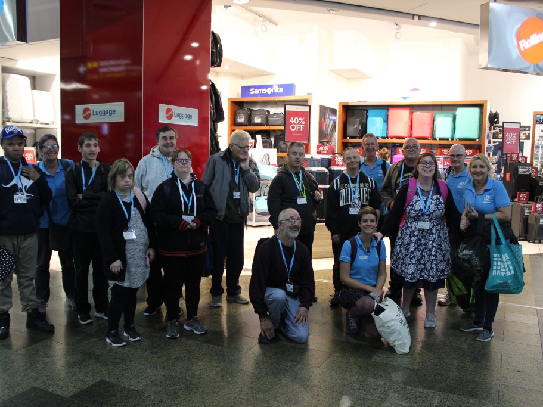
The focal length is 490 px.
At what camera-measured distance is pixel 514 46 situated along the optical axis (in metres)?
4.19

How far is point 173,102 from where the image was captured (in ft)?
15.9

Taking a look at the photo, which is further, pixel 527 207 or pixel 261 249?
pixel 527 207

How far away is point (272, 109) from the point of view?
1213cm

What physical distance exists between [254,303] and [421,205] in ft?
4.99

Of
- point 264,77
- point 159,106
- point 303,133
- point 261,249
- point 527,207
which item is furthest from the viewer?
point 264,77

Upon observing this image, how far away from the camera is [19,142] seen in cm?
363

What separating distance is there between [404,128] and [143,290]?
6304mm

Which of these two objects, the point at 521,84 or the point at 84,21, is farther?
the point at 521,84

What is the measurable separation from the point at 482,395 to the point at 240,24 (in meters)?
10.3

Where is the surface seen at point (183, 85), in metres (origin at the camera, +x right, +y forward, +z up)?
(-0.89, 4.95, 1.19)

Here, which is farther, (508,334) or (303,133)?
(303,133)

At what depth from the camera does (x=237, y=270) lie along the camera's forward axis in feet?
15.7

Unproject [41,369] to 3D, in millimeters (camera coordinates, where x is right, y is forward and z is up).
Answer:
(-1497, 3185, -1078)

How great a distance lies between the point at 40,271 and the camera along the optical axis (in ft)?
13.9

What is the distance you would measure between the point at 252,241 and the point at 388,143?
355cm

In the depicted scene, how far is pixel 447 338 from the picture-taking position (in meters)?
3.89

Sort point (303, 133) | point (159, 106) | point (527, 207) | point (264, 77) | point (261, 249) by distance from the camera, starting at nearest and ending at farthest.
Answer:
point (261, 249), point (159, 106), point (527, 207), point (303, 133), point (264, 77)

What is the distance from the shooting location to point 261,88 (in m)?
12.0

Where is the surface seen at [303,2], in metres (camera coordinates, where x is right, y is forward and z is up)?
(0.37, 5.58, 2.29)

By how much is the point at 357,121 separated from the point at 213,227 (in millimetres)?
5489

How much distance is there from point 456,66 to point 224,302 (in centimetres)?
1137

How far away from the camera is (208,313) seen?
174 inches
